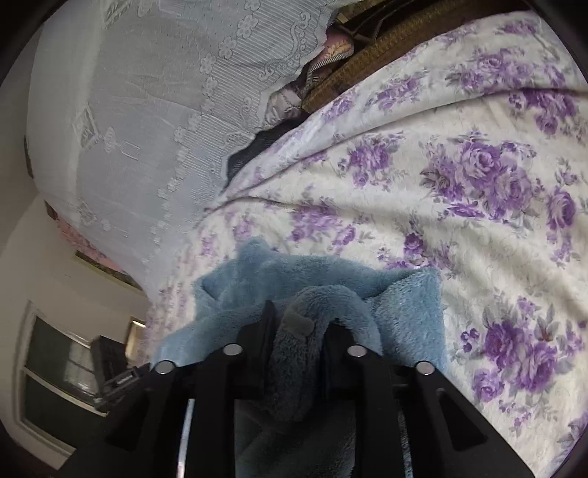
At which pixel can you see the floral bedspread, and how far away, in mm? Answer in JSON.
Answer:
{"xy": [459, 183], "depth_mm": 100}

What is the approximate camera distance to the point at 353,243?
16.2 cm

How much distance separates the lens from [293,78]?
1.133ft

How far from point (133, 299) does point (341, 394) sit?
1975 millimetres

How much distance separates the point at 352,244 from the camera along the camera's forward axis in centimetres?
16.2

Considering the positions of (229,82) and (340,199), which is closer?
(340,199)

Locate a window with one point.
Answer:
(55,367)

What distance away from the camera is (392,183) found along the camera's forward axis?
143 mm

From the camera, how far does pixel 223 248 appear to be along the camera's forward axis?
1.299 ft

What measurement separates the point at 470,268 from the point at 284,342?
0.306 ft

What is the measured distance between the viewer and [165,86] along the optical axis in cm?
36.7

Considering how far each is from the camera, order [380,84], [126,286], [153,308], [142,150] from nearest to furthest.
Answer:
[380,84] < [142,150] < [153,308] < [126,286]

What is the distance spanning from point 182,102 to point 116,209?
545 mm

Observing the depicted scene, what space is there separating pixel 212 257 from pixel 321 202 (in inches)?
11.50

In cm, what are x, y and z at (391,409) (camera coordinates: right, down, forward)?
(2.7, 4.5, 4.8)

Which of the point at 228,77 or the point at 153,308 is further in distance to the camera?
the point at 153,308

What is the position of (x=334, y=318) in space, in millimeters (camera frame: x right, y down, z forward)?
(17, 30, 96)

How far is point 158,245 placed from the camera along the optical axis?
0.839 meters

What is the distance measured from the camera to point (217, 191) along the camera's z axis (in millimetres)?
643
